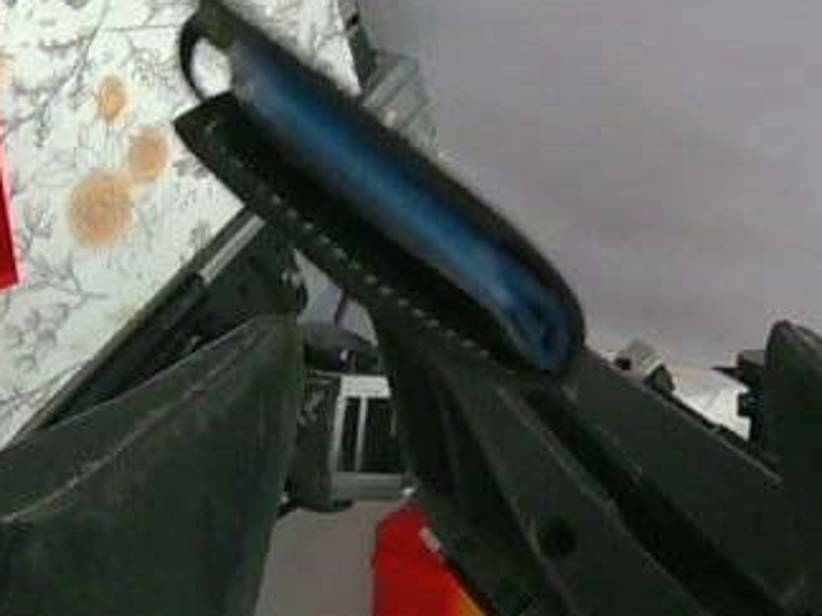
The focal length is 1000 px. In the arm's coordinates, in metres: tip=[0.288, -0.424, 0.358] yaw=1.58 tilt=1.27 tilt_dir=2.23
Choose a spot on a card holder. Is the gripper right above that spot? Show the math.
Card holder: at (445, 272)
Going straight down, the gripper lands at: (488, 330)
Error right in the image ≈ -0.001 m
Error up in the image ≈ 0.008 m
Image right, in the arm's axes = (cos(yaw), sin(yaw)) = (cos(1.58), sin(1.58)) = (-0.009, 1.000)
Image up, in the arm's axes = (-sin(yaw), cos(yaw)) = (-1.000, -0.009)
Move = error right · image right + error up · image up = -0.001 · (-0.009, 1.000) + 0.008 · (-1.000, -0.009) = (-0.008, -0.001) m
Target = tip + move = (0.288, -0.424) + (-0.008, -0.001) = (0.280, -0.425) m
Distance to move = √((-0.008)² + (-0.001)²) = 0.008 m
Lined up (within 0.02 m)? 0.008 < 0.02, so yes
